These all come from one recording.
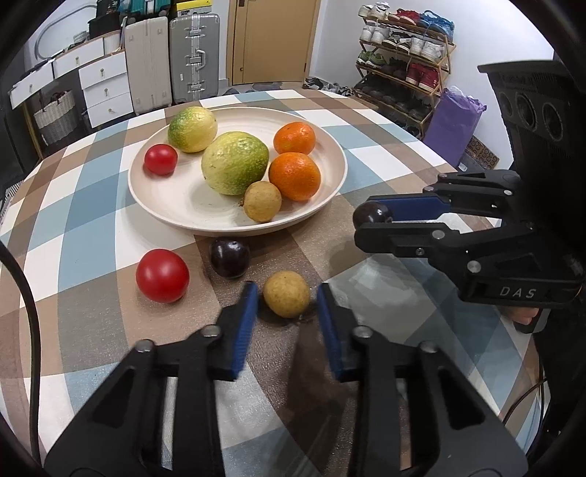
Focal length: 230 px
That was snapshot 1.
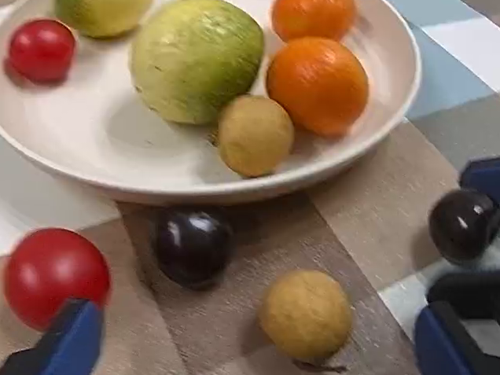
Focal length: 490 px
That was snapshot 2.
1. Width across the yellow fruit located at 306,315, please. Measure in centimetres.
2.6cm
